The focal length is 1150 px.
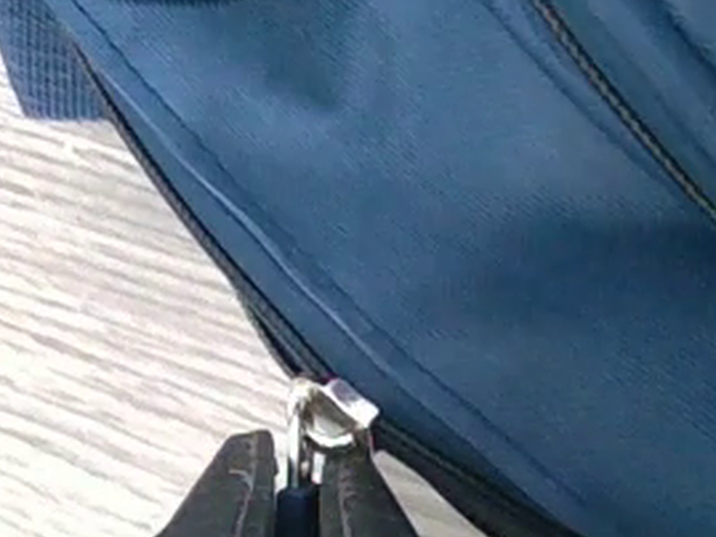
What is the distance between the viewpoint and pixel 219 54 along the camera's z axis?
163mm

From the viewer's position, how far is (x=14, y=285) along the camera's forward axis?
21.6 centimetres

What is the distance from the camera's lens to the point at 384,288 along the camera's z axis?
0.524 feet

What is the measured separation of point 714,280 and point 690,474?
0.087 ft

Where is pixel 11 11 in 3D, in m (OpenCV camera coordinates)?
(-0.056, -0.041, 0.186)

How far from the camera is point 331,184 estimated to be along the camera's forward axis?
161 mm

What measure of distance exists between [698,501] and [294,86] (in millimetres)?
79

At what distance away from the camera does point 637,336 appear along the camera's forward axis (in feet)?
0.50

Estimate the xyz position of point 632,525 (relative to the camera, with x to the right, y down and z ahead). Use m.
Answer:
(0.038, 0.036, 0.158)

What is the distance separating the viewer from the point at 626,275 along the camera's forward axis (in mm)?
153

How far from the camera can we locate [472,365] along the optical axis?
0.16 meters

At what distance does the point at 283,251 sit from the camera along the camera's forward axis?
16.3 cm

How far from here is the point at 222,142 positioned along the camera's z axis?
164 mm

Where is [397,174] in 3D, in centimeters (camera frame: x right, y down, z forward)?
(0.5, -1.3, 15.9)

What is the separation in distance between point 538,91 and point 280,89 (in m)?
0.04
